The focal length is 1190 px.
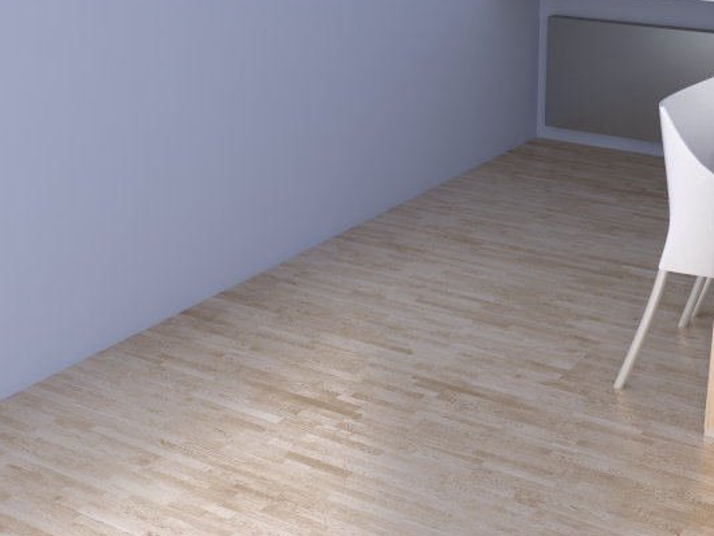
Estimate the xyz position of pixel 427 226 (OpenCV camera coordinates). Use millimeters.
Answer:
(270, -158, 4540)

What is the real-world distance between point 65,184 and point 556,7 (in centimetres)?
284

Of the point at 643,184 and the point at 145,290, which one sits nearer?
the point at 145,290

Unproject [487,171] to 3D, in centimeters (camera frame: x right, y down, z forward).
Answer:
(57, -42, 519)

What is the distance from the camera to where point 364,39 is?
4.39 meters

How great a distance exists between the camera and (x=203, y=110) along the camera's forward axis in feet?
12.3

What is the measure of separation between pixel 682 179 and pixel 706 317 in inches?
32.8

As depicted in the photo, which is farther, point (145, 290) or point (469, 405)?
point (145, 290)

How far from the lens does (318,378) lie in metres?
3.38

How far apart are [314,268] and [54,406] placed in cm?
118

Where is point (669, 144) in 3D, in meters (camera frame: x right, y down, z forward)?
(0.79, -0.31, 2.98)

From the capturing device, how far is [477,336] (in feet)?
11.8

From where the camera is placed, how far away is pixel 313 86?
4192mm

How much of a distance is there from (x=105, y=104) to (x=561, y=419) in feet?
5.08

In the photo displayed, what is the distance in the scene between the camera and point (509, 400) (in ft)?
10.5

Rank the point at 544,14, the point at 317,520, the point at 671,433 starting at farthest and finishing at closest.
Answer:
1. the point at 544,14
2. the point at 671,433
3. the point at 317,520

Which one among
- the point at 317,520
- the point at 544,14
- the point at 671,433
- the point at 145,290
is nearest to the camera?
the point at 317,520

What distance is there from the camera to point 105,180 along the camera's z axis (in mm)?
3484

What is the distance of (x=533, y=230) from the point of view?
446 cm

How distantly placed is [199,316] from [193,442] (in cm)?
81

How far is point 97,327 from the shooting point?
357cm

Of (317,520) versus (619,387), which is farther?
(619,387)

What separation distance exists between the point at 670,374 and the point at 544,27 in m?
2.58
